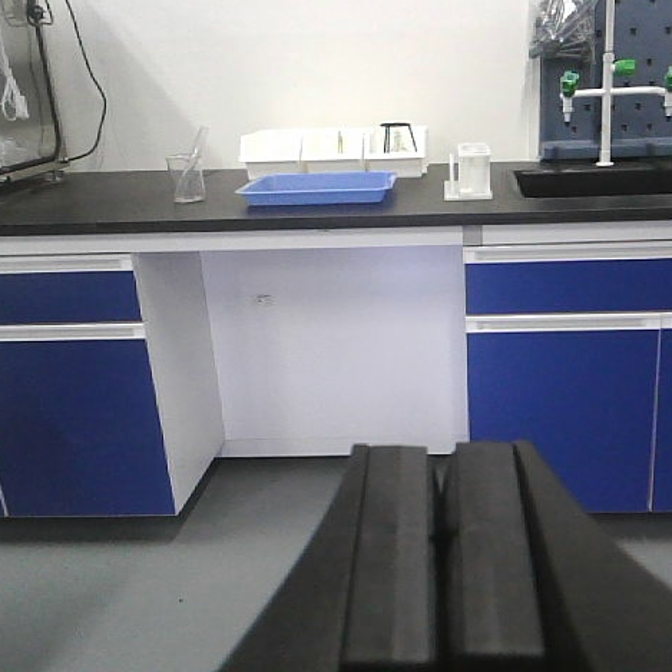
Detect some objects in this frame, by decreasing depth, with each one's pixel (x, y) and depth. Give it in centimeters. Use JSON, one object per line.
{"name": "white plastic container", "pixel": [268, 151], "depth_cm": 193.4}
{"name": "white plastic container", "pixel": [334, 149], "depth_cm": 186.2}
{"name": "white plastic container", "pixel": [407, 159], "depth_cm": 178.9}
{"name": "blue plastic tray", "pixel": [330, 188], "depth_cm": 169.3}
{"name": "glass beaker", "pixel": [185, 171], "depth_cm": 154.5}
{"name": "white plastic container", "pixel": [470, 179], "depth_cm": 149.3}
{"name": "blue cabinet", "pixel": [585, 399], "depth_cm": 149.3}

